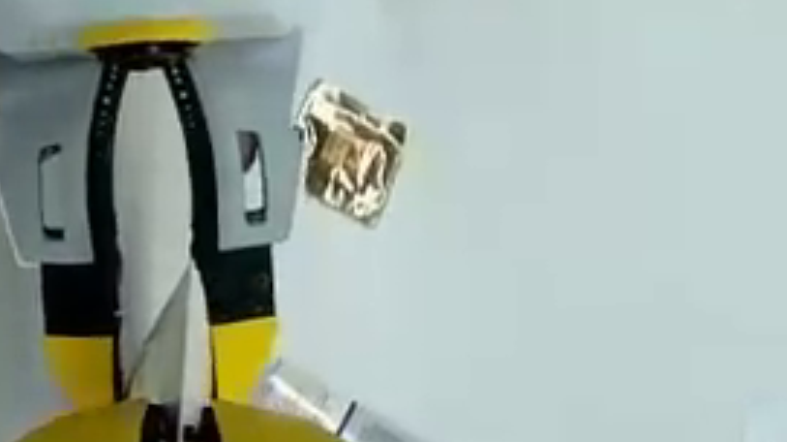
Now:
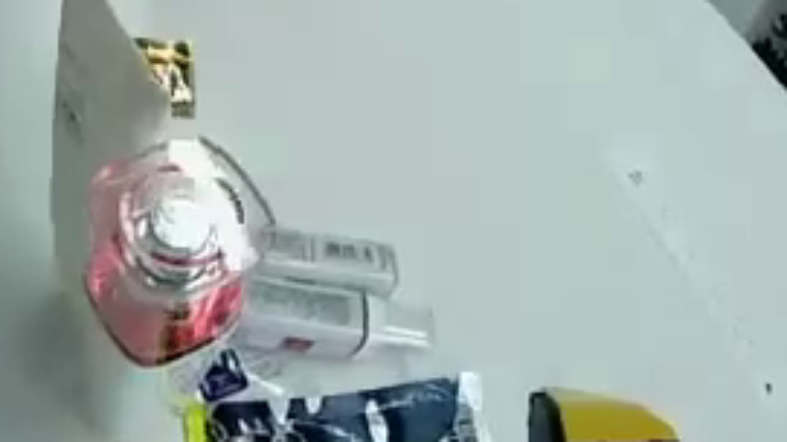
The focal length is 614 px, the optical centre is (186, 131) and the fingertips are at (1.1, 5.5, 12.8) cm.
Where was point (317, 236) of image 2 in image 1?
out of view
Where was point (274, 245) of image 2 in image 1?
[370, 439]
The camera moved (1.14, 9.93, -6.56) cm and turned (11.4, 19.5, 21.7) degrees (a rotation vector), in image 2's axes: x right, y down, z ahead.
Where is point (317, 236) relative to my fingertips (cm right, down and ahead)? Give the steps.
Match in image 1: out of view, so can't triangulate
Estimated depth ≈ 30.2 cm
Right of the camera ≈ 6.6 cm
Down from the camera ≈ 5.4 cm
Offset = (right, down, depth) - fingertips = (6.6, 5.4, 30.2) - (1.1, 5.5, 12.8) = (5.5, -0.1, 17.4) cm
Between the fingers? no
